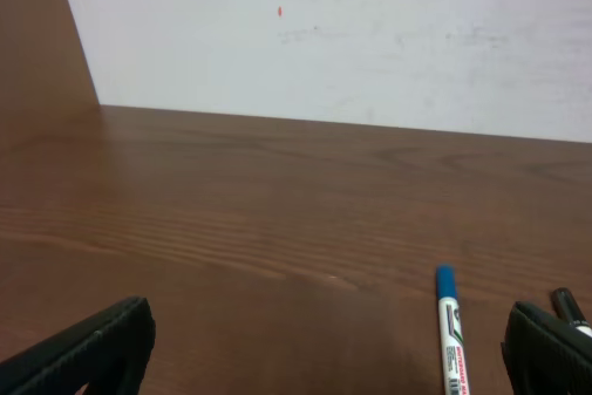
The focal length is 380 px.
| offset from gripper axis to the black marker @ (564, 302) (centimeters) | right by 19; down by 14 |
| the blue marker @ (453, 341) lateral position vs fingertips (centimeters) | right by 9 |
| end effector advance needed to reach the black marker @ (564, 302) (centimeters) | 16 |
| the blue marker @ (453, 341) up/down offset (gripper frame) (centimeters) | down by 14 |
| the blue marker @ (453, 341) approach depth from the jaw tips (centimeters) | 12 |
